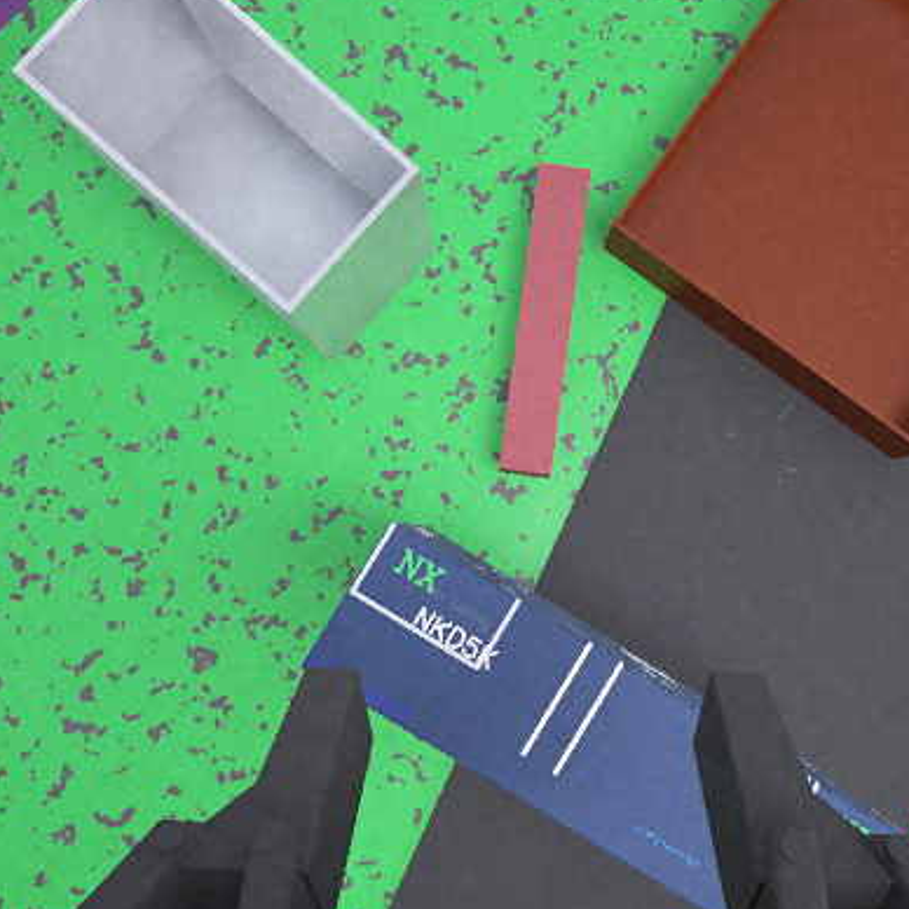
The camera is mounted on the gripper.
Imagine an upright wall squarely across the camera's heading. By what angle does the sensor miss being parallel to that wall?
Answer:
Approx. 83°.
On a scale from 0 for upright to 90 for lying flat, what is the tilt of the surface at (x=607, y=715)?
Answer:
Approx. 90°.
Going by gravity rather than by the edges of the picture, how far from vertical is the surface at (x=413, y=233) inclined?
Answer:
Approx. 0°.
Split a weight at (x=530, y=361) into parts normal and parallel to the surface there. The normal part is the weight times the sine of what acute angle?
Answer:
Approx. 90°.
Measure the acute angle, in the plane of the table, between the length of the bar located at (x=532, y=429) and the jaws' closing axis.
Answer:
Approx. 83°.
